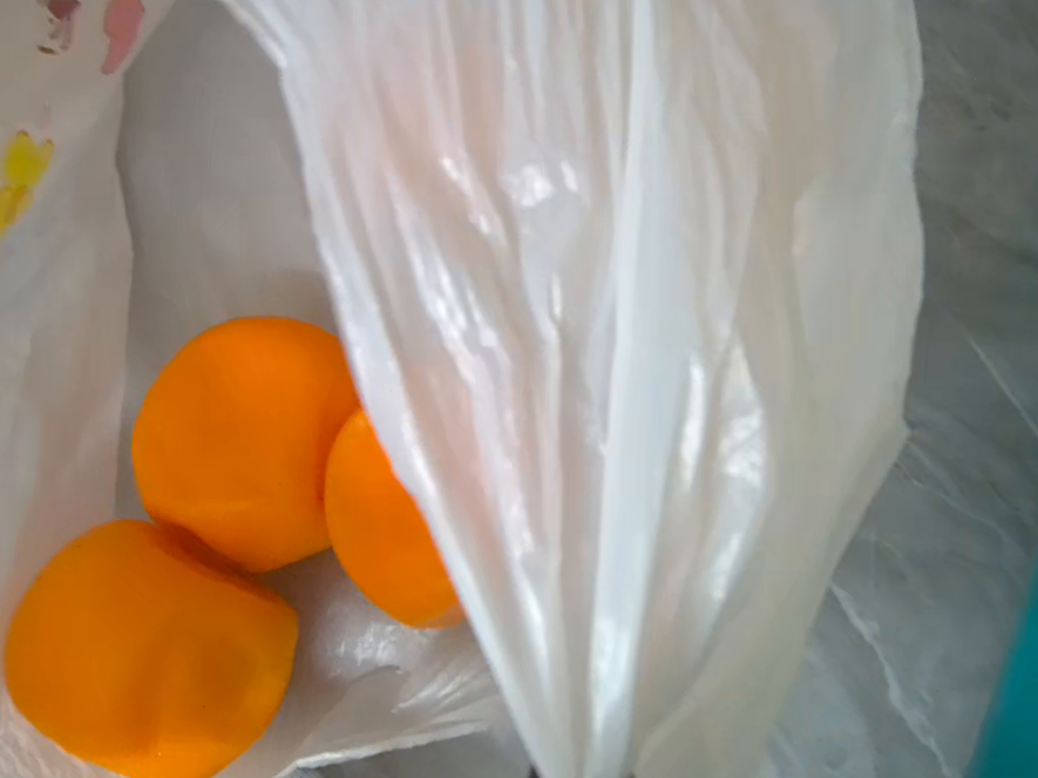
Give me the longest visible dimension of the orange at pixel [150, 645].
(A) 2.9 inches
(B) 26.7 inches
(C) 6.1 inches
(D) 12.8 inches
A
The orange at pixel [150, 645] — depth?
(A) 8.2 inches
(B) 5.8 inches
(C) 11.7 inches
(D) 4.1 inches
A
